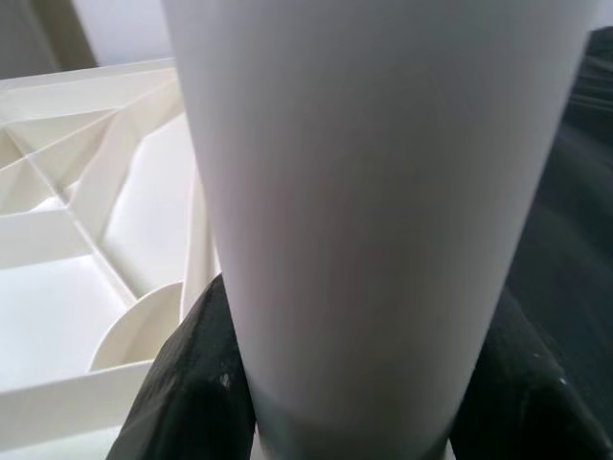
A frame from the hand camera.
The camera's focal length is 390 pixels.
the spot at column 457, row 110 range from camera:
44 millimetres
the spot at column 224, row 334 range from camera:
63 millimetres
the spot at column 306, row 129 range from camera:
46 millimetres
